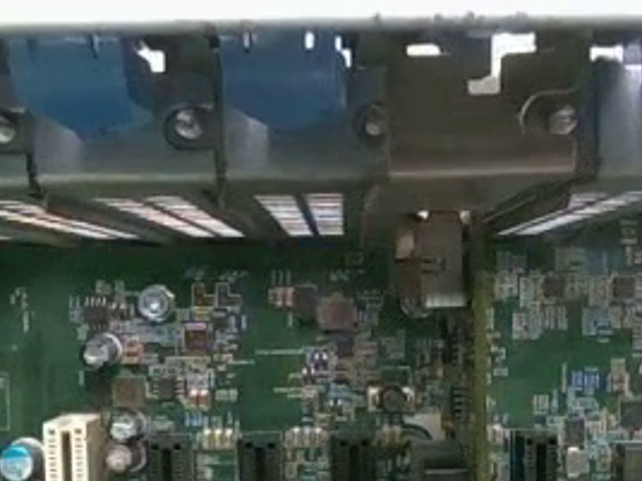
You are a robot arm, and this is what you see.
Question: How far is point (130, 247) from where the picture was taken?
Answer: 218 millimetres

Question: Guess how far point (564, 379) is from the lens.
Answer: 212 millimetres

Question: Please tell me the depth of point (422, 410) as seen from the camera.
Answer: 212 millimetres

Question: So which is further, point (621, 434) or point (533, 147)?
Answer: Point (621, 434)

